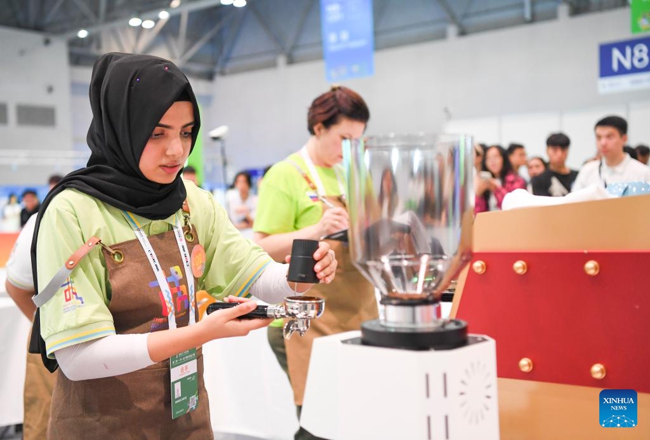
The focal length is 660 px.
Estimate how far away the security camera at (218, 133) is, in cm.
746.9
